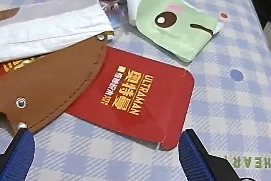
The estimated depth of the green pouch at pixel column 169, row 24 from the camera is 25.4 cm.
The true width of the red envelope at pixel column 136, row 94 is 8.2 cm.
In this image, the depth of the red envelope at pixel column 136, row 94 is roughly 20.6 cm.
